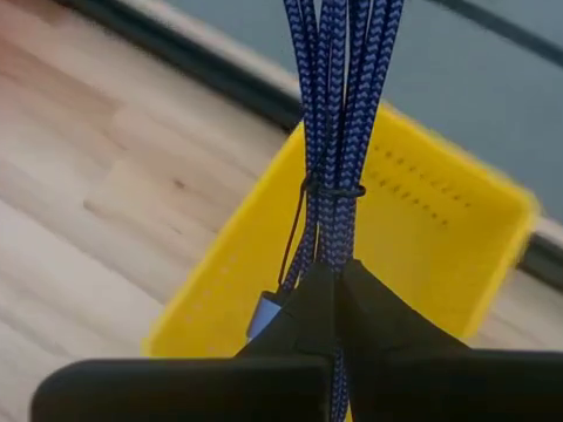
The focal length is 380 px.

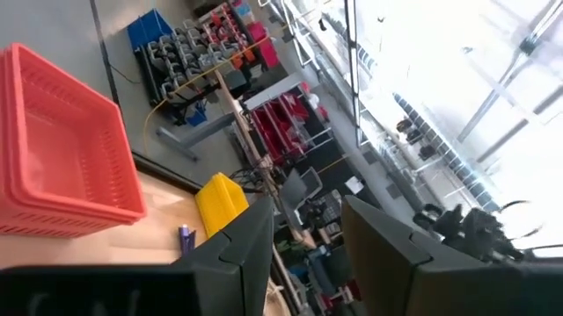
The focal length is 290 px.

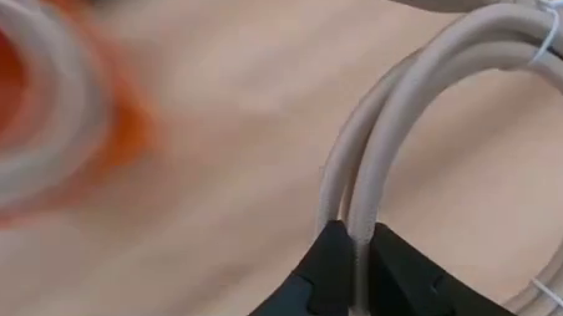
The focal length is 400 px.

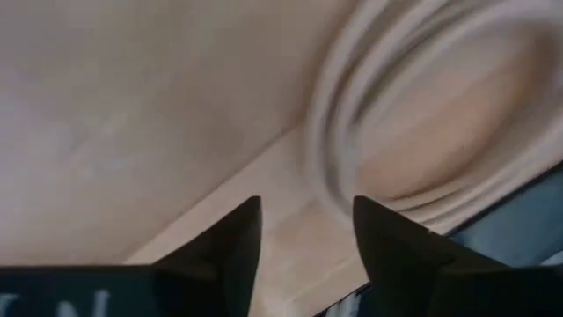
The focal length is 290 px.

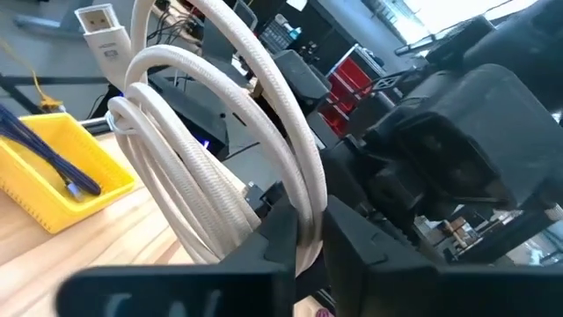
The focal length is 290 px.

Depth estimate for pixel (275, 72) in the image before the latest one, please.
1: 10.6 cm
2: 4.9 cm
1: 10.6 cm

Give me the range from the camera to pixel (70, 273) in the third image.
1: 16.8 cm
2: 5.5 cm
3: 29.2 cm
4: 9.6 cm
3: 29.2 cm

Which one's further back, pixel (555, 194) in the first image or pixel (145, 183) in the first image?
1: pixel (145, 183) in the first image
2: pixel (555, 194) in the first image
2: pixel (555, 194) in the first image

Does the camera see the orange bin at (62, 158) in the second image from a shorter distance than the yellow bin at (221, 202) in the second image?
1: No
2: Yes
2: Yes

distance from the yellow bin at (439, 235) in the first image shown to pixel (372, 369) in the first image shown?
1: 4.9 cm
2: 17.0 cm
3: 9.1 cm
2: 17.0 cm

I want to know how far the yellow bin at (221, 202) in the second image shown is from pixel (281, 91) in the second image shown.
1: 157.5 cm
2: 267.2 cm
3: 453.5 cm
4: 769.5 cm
3: 453.5 cm

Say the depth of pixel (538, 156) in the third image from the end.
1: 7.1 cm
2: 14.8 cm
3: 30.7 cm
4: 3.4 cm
3: 30.7 cm

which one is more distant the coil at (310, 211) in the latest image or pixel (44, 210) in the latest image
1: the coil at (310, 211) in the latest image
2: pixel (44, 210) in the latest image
2: pixel (44, 210) in the latest image

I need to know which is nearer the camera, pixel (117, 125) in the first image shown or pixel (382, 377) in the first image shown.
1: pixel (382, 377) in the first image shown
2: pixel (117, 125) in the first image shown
1: pixel (382, 377) in the first image shown

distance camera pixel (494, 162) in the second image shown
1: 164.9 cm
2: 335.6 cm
2: 335.6 cm

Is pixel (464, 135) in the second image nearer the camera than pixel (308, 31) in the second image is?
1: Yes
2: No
1: Yes

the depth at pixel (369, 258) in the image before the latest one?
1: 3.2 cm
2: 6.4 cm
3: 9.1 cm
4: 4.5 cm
3: 9.1 cm

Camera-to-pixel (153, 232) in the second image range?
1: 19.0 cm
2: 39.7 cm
2: 39.7 cm

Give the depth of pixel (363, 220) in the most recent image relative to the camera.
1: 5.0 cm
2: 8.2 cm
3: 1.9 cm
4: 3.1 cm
2: 8.2 cm

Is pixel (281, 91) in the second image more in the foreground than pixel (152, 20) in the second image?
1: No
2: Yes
1: No

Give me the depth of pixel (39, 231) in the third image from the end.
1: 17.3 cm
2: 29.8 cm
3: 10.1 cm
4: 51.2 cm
2: 29.8 cm

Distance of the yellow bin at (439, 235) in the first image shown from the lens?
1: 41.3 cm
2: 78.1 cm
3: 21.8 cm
3: 21.8 cm

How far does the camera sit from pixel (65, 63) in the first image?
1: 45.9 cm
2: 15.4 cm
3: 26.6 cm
3: 26.6 cm

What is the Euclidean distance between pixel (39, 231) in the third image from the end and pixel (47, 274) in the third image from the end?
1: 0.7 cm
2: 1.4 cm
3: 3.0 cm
3: 3.0 cm

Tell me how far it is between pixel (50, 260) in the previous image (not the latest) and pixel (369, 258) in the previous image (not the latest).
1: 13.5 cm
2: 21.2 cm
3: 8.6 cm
1: 13.5 cm

